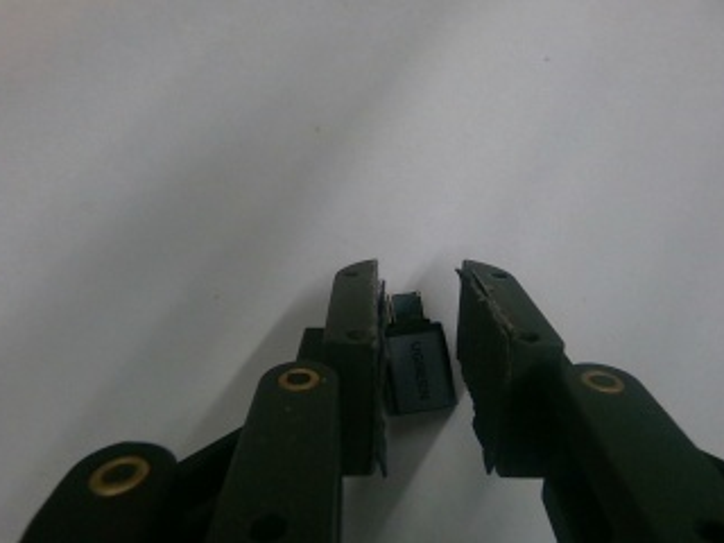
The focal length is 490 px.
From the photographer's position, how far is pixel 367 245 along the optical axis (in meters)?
0.124

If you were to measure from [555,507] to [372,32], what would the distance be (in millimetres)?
135

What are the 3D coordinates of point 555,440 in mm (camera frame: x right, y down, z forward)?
(28, 24, 70)

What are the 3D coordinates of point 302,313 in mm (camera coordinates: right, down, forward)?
(-14, 10, 117)

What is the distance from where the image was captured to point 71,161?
126 millimetres

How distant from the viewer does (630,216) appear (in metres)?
0.132

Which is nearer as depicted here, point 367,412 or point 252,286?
point 367,412

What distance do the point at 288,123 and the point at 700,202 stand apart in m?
0.117

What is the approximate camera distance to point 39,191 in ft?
0.404

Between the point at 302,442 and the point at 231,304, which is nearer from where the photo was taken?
the point at 302,442

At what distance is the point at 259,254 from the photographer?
4.77 inches

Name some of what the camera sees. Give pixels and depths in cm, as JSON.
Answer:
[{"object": "small black block", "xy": [419, 367], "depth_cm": 9.1}]

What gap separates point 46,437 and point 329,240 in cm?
7.4

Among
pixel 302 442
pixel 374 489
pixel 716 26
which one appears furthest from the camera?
pixel 716 26

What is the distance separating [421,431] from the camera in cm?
10.9

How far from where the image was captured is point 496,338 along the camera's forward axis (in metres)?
0.078

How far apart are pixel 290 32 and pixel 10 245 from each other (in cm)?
9.4

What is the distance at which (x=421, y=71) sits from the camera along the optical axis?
14.4cm
